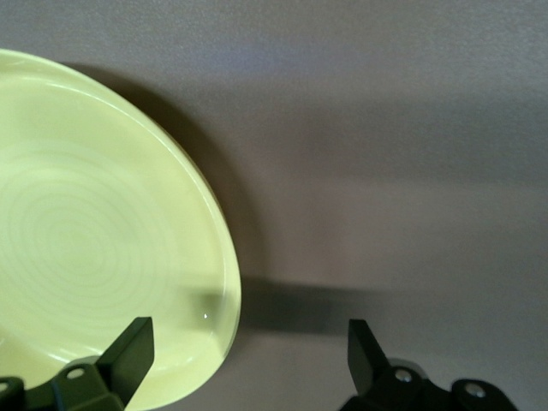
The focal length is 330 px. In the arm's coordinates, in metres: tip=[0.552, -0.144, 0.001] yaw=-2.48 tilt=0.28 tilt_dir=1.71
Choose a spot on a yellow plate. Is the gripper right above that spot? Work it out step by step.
Yellow plate: pixel (115, 235)
Going straight down, the gripper lands at: (255, 322)
Error right in the picture ≈ -0.066 m
Error up in the picture ≈ 0.047 m
Picture right, in the arm's axes = (cos(yaw), sin(yaw)) = (cos(-2.48), sin(-2.48)) = (-0.789, -0.614)
Picture up, in the arm's axes = (-sin(yaw), cos(yaw)) = (0.614, -0.789)
Move = error right · picture right + error up · picture up = -0.066 · (-0.789, -0.614) + 0.047 · (0.614, -0.789) = (0.081, 0.003) m
Goal = tip + move = (0.552, -0.144) + (0.081, 0.003) = (0.633, -0.141) m
Distance to move = √(0.081² + 0.003²) = 0.081 m
Lined up (within 0.02 m)? 0.081 ≥ 0.02, so no
